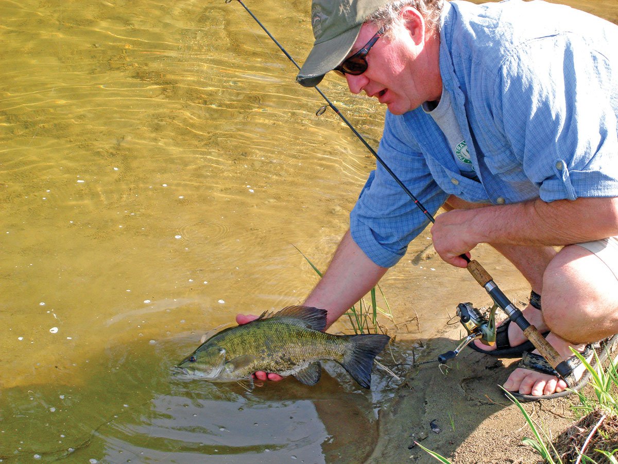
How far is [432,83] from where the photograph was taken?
2.79 meters

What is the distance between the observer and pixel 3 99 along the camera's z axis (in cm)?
572

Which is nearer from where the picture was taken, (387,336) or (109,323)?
(387,336)

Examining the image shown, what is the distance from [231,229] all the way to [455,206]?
5.96ft

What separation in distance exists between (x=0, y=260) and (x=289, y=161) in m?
2.37

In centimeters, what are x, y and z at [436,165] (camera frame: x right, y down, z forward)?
(61, -32, 312)

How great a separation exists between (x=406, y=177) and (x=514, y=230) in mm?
780

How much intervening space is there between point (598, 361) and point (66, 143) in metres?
4.39

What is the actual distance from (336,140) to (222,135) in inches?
39.9

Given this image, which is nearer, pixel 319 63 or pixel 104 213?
pixel 319 63

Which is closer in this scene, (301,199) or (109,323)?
(109,323)

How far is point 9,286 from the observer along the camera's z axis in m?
3.97

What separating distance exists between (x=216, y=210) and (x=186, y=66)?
7.78 feet

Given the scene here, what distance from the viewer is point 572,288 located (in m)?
2.69

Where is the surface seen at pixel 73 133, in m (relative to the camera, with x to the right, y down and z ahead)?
(-1.97, -0.82, 5.44)

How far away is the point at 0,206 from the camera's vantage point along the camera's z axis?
459 centimetres

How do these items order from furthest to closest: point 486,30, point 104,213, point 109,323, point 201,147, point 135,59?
point 135,59, point 201,147, point 104,213, point 109,323, point 486,30

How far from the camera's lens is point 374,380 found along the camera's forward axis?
137 inches

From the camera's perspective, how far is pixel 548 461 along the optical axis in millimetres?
2240

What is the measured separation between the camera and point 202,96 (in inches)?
242

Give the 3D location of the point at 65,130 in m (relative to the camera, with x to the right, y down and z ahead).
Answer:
(-2.05, -0.85, 5.46)

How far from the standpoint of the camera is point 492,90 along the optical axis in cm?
259

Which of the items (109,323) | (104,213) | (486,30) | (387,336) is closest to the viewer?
(486,30)
